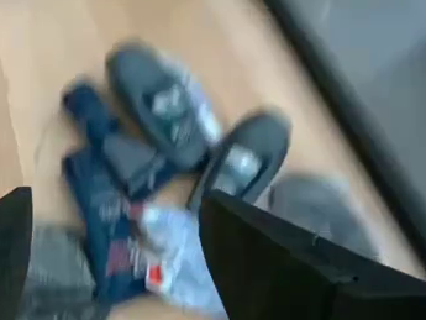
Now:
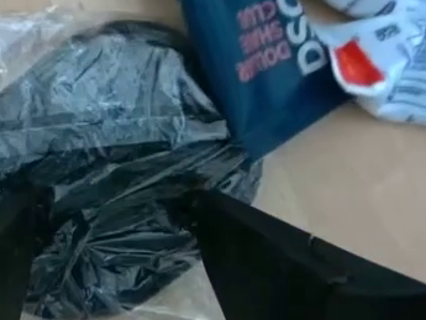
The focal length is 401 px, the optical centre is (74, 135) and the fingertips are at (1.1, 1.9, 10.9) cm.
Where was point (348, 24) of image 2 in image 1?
[157, 257]
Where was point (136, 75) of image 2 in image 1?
[66, 255]
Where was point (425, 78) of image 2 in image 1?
[185, 288]
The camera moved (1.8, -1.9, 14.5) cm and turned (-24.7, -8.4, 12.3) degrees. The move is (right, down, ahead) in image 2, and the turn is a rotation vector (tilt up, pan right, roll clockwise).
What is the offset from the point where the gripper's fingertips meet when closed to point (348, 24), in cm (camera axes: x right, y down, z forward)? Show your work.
Same point in image 1: (157, 257)
Lens distortion: small
Without the rotation = (157, 257) rotated by (24.7, 8.4, -12.3) degrees = (224, 55)
Disparity in x = 224 − 348 = -124 px
Pixels from centre = 224 − 74 = 150 px
Depth = (focal length × move right − pixels from centre × move ahead) ÷ disparity = (401 × 1.8 − 150 × 14.5) ÷ (-124) = (721.8 − 2175) ÷ (-124) = -1453.2 ÷ (-124) = 11.7 cm
Right of the camera = (x − centre x) × depth ÷ focal length = (348 − 74) × 11.7 ÷ 401 = 8.0 cm
Down from the camera = (y − centre y) × depth ÷ focal length = (24 − 135) × 11.7 ÷ 401 = -3.2 cm
From the fingertips = (right, down, depth) − fingertips = (8.0, -3.2, 11.7) − (1.1, 1.9, 10.9) = (6.9, -5.1, 0.8) cm
Between the fingers? no
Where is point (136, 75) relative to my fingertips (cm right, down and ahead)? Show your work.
Same point in image 1: (66, 255)
Lens distortion: small
Without the rotation = (66, 255) rotated by (24.7, 8.4, -12.3) degrees = (132, 72)
Disparity in x = 132 − 136 = -4 px, too small to triangulate
Estimated depth ≈ 11.2 cm
Right of the camera = (x − centre x) × depth ÷ focal length = (136 − 74) × 11.2 ÷ 401 = 1.7 cm
Down from the camera = (y − centre y) × depth ÷ focal length = (75 − 135) × 11.2 ÷ 401 = -1.7 cm
From the fingertips = (right, down, depth) − fingertips = (1.7, -1.7, 11.2) − (1.1, 1.9, 10.9) = (0.6, -3.6, 0.3) cm
Between the fingers? no
